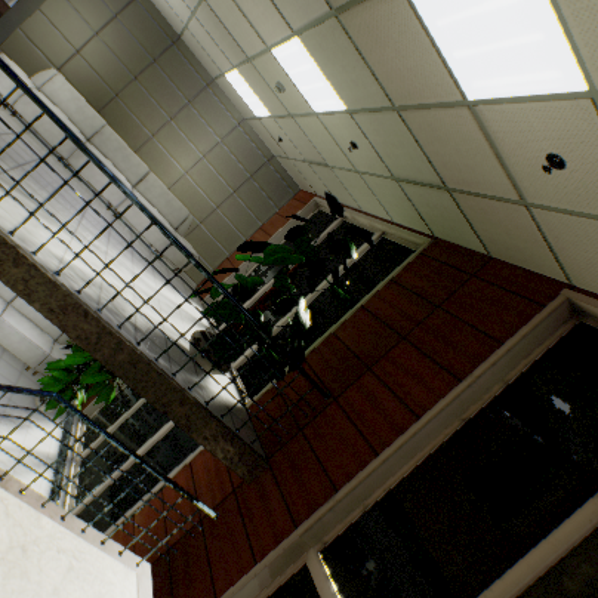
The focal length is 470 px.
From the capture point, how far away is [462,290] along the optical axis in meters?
5.32

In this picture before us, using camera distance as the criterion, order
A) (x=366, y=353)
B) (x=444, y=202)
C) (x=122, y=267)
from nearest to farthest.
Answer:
(x=444, y=202) < (x=366, y=353) < (x=122, y=267)

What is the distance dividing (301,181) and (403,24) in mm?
6658

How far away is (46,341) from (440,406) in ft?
26.6

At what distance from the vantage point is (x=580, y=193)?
3.41 metres

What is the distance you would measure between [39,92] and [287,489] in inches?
302

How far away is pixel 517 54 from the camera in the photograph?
9.34 feet

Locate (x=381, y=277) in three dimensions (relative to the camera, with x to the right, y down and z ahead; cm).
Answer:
(109, -32, 673)

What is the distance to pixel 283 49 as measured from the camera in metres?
5.37

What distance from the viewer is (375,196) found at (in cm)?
693

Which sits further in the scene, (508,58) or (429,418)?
(429,418)

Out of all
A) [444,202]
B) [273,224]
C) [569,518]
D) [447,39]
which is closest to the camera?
[447,39]

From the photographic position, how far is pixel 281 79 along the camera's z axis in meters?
6.17

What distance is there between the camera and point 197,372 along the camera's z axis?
5542mm

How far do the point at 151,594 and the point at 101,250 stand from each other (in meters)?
3.96

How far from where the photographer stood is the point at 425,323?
17.4 ft

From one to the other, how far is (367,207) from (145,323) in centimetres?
409

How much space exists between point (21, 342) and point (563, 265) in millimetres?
9003

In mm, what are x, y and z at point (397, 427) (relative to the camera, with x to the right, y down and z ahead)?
(874, 1164, 4585)

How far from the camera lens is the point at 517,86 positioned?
10.0 ft

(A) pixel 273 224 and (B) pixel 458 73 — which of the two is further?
(A) pixel 273 224

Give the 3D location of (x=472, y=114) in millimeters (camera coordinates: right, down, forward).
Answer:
(1269, -1385, 3640)

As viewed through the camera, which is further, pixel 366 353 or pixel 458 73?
pixel 366 353
